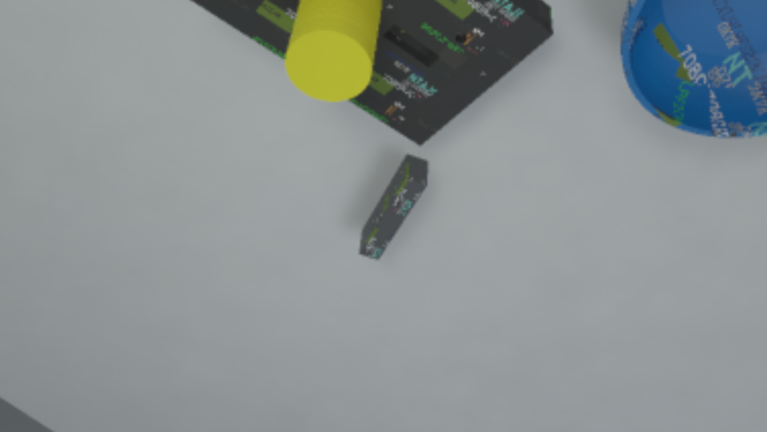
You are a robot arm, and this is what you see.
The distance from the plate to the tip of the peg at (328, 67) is 2 inches.
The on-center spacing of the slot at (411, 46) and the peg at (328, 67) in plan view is 2 inches.
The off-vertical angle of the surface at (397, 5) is 90°.
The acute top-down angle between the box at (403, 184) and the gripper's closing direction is 70°.
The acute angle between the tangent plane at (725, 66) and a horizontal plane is 37°.
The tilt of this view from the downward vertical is 49°.
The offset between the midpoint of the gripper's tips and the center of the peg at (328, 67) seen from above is 5 inches.
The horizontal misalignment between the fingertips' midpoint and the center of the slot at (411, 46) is 6 inches.
